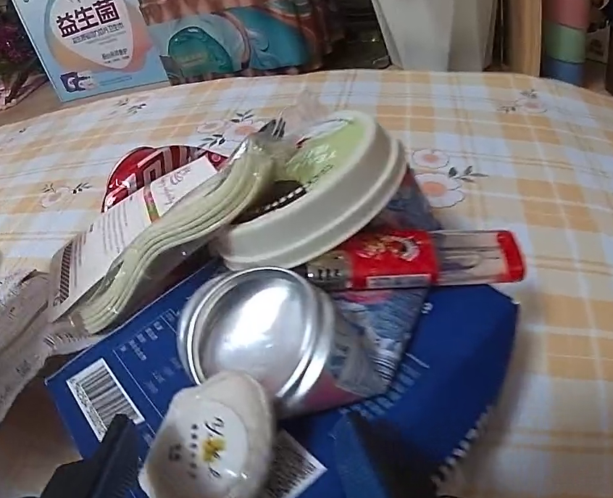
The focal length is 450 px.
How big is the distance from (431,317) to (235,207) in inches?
3.15

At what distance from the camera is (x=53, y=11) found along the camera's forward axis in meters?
0.554

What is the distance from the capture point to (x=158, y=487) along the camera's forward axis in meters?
0.108

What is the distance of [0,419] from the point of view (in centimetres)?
14.3

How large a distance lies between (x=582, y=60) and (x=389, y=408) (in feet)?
1.627

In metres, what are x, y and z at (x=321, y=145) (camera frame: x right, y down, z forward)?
(0.006, -0.041, 0.172)

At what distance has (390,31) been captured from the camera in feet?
1.548

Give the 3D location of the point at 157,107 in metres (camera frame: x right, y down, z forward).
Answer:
(-0.160, -0.163, 0.465)

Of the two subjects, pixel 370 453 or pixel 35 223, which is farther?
pixel 35 223

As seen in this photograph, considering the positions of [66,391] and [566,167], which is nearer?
[66,391]

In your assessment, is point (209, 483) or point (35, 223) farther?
point (35, 223)

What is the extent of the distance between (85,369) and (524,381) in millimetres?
190

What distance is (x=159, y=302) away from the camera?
0.181 metres

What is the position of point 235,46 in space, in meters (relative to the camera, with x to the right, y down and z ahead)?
(-0.074, -0.241, 0.484)

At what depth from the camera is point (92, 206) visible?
13.05 inches

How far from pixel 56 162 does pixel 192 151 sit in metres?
0.240

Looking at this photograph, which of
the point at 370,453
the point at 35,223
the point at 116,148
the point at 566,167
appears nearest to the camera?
the point at 370,453

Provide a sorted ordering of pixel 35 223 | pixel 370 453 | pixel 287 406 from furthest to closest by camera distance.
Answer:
pixel 35 223, pixel 287 406, pixel 370 453

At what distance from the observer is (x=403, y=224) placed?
0.167 metres

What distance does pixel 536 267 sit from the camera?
22.6cm

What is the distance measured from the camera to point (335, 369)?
0.127 m

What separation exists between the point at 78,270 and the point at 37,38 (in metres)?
0.634

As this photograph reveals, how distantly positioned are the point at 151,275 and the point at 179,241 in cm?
2.4
